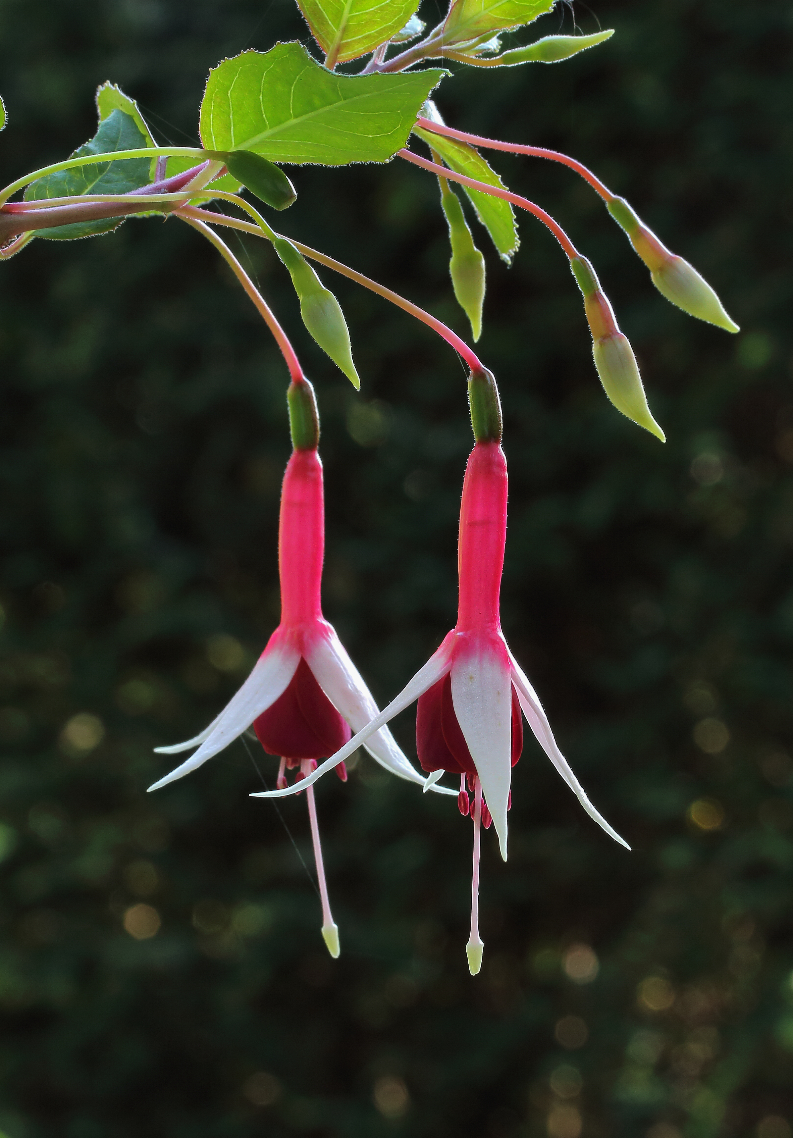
- Determine the length of the red stem seen at (522, 150). Round it.
- approximately 3 centimeters
- Compute the norm of the vector from the red stem seen at (522, 150) to the green leaf seen at (310, 109). Round it.
- approximately 3 centimeters
- how long is the arching stem seen at (351, 274) actually, not in the image
Round it.
- approximately 4 centimeters
